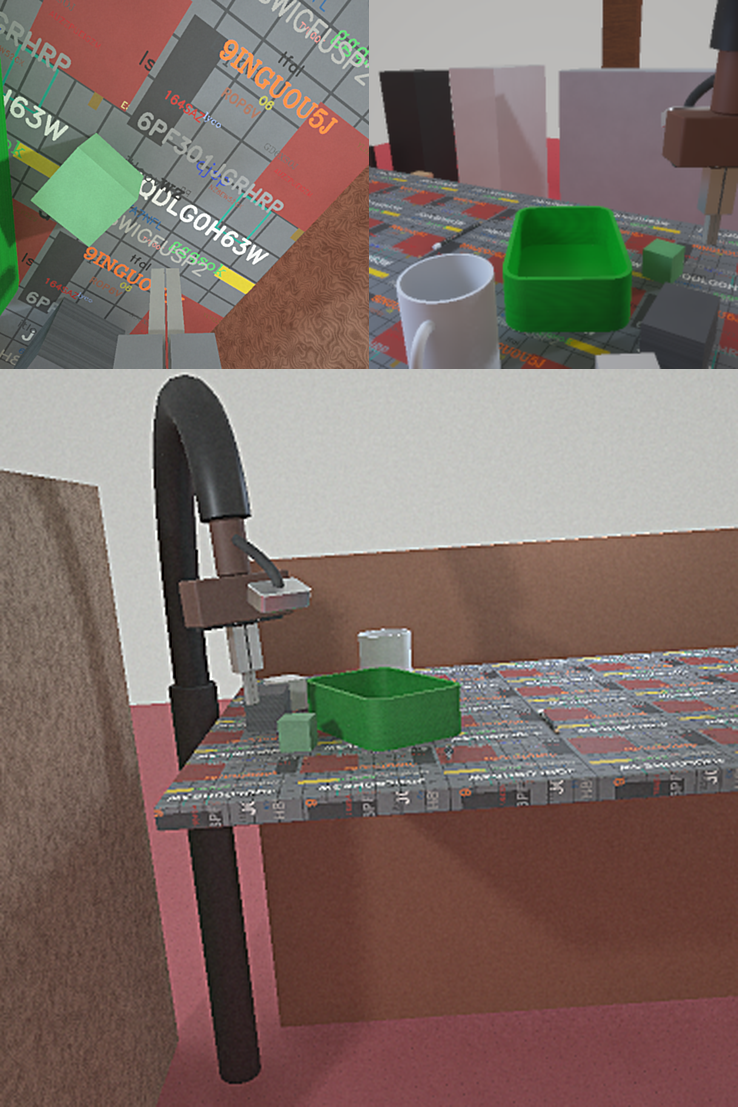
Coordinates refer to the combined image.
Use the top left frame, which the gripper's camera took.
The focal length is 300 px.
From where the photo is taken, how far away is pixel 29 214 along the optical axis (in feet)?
0.70

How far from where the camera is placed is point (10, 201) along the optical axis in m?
0.21

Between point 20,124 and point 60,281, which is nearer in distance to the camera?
point 20,124

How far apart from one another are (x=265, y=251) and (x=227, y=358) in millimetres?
472

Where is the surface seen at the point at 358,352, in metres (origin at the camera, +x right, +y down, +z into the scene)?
(0.223, 0.216, 0.405)

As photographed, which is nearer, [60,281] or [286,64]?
[286,64]

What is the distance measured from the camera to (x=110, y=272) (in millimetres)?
234

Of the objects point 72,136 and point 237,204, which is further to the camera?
point 237,204

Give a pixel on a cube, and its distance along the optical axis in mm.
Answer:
(90, 190), 165 mm

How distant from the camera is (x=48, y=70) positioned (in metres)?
0.18

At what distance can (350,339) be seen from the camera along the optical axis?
16.68 inches

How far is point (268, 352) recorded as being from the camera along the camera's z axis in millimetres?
526

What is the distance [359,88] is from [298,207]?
8.5cm

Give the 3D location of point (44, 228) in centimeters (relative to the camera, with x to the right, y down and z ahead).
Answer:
(-10.5, 3.3, 21.9)

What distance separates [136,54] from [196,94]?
4.4cm

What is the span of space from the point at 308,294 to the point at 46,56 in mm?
525

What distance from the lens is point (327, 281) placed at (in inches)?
20.01

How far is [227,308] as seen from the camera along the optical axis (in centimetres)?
25.1
